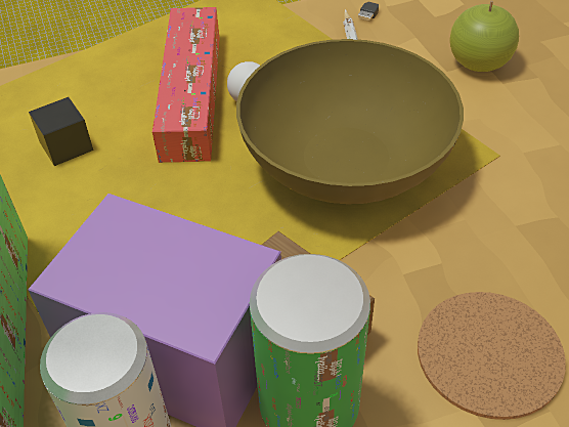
| depth excess of the box at (187, 87) over the spot at (545, 283) | 106 millimeters |
| the plug at (368, 10) distance from the box at (187, 87) | 239 millimeters |
| nearer of the coaster at (491, 355) and the plug at (368, 10) | The coaster |
